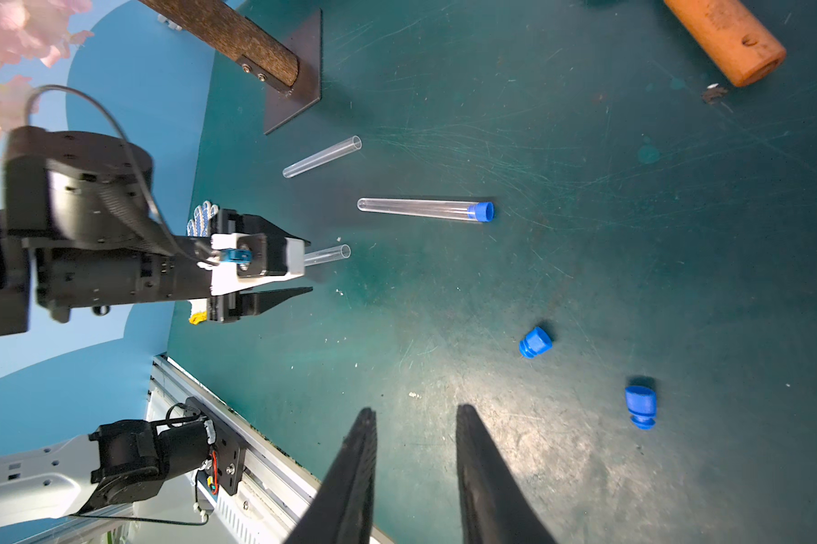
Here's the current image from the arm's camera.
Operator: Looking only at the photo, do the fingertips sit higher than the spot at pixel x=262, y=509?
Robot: Yes
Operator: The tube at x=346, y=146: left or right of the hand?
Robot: Left
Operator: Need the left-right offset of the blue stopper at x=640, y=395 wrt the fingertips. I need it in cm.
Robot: 14.1 centimetres right
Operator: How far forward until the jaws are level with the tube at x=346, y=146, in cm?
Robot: 33.2 centimetres
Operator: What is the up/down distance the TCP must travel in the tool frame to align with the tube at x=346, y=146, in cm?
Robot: 3.1 centimetres up
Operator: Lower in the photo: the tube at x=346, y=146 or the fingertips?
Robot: The fingertips
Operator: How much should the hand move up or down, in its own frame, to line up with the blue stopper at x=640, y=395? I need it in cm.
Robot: 6.8 centimetres down
